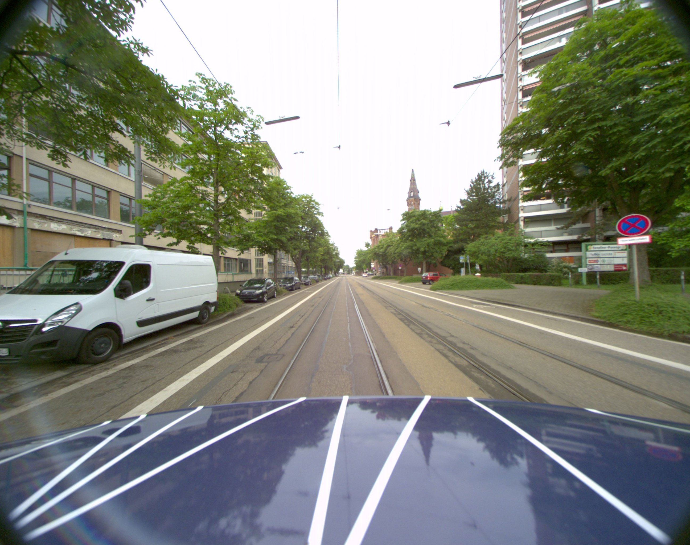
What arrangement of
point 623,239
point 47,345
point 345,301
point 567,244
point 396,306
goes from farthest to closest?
point 567,244
point 345,301
point 396,306
point 623,239
point 47,345

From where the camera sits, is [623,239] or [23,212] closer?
[623,239]

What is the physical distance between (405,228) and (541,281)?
1886cm

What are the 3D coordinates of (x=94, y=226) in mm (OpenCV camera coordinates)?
(-19039, -3697, 18288)

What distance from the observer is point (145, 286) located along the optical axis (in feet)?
19.4

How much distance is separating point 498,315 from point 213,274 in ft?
35.7

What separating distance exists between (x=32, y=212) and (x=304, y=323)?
19.5 metres

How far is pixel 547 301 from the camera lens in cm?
1187

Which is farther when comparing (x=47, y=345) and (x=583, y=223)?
(x=583, y=223)

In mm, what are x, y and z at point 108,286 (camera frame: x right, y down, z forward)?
(-6018, 276, 6122)

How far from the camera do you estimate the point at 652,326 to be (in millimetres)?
6018

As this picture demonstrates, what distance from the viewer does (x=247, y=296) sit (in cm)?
1410

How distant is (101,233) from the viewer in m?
18.8

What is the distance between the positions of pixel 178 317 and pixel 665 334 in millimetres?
12519

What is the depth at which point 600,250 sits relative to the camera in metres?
16.2

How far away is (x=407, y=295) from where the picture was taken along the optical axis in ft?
55.8

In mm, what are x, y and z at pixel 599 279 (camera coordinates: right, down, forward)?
(15082, 248, 14459)

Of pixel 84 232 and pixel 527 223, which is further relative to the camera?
pixel 527 223

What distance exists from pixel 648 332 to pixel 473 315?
13.4 feet

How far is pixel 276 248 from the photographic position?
19.1m

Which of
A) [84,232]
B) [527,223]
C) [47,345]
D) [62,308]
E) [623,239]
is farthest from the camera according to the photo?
[527,223]

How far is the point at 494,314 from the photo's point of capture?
924cm

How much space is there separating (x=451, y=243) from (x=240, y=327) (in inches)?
1268
